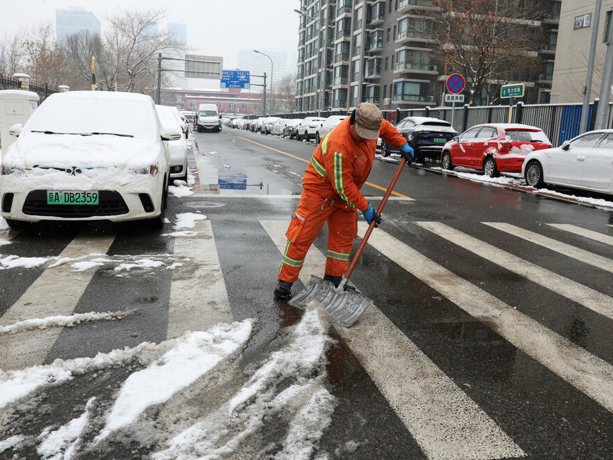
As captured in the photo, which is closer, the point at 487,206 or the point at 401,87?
the point at 487,206

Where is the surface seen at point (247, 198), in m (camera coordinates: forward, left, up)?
(9.88, 1.01, 0.53)

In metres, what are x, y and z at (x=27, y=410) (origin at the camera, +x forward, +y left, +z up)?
(2.73, 1.30, -0.85)

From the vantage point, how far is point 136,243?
244 inches

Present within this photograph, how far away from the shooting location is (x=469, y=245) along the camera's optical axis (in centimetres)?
679

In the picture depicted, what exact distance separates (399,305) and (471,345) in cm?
85

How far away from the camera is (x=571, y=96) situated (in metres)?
35.5

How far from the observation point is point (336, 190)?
4.19m

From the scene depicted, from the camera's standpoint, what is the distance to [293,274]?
451cm

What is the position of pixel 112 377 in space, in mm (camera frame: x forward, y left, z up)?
(3095, 1030, -784)

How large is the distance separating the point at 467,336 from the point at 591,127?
52.9 feet

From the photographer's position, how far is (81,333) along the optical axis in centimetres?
370

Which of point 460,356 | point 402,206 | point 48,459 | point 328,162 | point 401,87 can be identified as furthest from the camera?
point 401,87

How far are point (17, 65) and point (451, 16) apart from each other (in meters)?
49.8

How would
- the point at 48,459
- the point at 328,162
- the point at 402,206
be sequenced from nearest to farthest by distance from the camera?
the point at 48,459, the point at 328,162, the point at 402,206

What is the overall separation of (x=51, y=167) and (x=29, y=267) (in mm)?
1389

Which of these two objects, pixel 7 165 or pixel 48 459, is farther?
pixel 7 165

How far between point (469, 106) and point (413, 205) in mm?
17868

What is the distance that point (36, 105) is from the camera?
43.2ft

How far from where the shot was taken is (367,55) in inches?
2558

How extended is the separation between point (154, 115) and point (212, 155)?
39.1 ft

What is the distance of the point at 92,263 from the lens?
17.5 ft

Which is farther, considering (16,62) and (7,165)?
(16,62)
